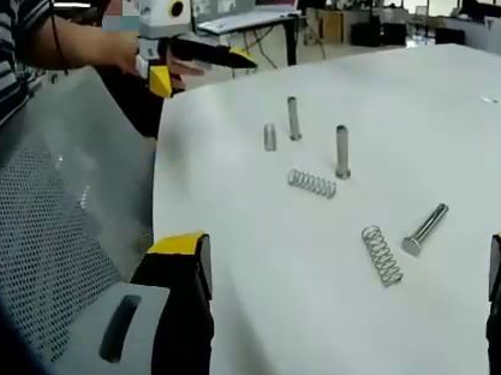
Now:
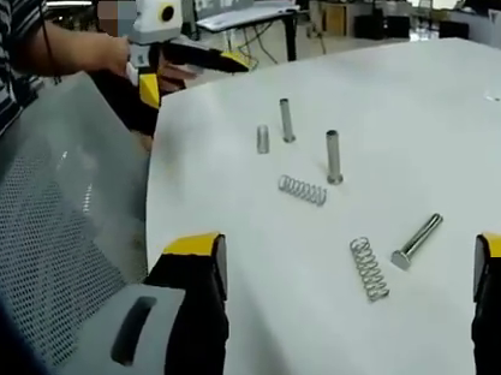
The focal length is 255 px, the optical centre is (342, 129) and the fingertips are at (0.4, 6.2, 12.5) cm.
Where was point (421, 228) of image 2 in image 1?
[429, 216]
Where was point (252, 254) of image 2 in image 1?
[263, 245]
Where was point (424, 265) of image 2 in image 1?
[433, 251]
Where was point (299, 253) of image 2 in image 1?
[311, 242]
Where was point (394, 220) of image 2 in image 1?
[402, 210]
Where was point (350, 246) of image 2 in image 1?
[361, 235]
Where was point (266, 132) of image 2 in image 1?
[272, 130]
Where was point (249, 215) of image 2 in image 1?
[256, 210]
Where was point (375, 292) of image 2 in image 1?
[388, 277]
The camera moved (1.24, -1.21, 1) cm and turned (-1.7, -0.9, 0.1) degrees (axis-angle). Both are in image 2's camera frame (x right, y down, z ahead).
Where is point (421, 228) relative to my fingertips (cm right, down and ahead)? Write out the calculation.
Match in image 1: (429, 216)
Lens distortion: large, but it has little effect on this depth
Without the rotation = (429, 216) rotated by (1.7, 0.9, -0.1) degrees = (433, 208)
Disparity in y = 208 - 228 = -20 px
Pixels from centre = 208 - 129 = 79 px
Depth = (focal length * move down - pixels from centre * move ahead) / disparity = (255 * (-1.21) - 79 * 1) / (-20) = (-308.55 - 79) / (-20) = -387.55 / (-20) = 19.4 cm
Right of the camera: about 6.6 cm
Down from the camera: about 8.2 cm
From the fingertips = (right, down, depth) - fingertips = (6.6, 8.2, 19.4) - (0.4, 6.2, 12.5) = (6.2, 2.0, 6.9) cm
Between the fingers? no
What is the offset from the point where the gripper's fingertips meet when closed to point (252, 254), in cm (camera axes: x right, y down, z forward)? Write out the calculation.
Match in image 1: (263, 245)
Lens distortion: too large to triangulate
Depth: about 18.3 cm
Right of the camera: about -7.4 cm
Down from the camera: about 10.3 cm
From the fingertips = (right, down, depth) - fingertips = (-7.4, 10.3, 18.3) - (0.4, 6.2, 12.5) = (-7.8, 4.1, 5.8) cm
Between the fingers? no
